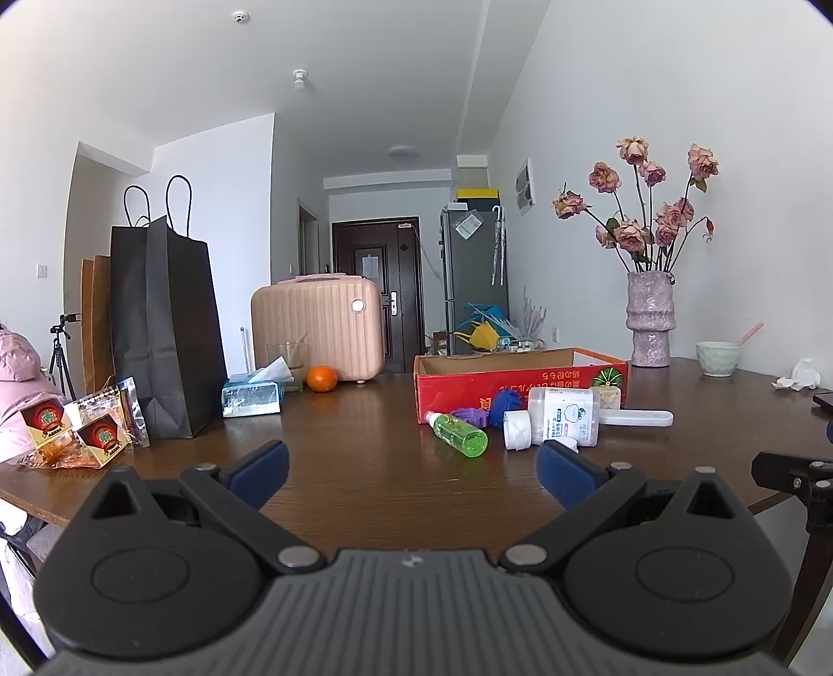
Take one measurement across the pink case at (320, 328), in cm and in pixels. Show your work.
Physical span: about 31.2 cm
Edges: (251, 328), (385, 328)
Span in pixels = 385 - 251 = 134 px
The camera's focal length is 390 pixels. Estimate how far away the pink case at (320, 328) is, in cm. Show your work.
Depth = focal length * physical span / span in pixels = 390 * 31.2 / 134 = 90.8 cm
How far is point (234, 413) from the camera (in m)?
0.606
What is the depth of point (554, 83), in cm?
166.1
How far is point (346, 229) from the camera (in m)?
5.123
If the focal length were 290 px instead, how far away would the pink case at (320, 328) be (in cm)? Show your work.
Depth = focal length * physical span / span in pixels = 290 * 31.2 / 134 = 67.5 cm
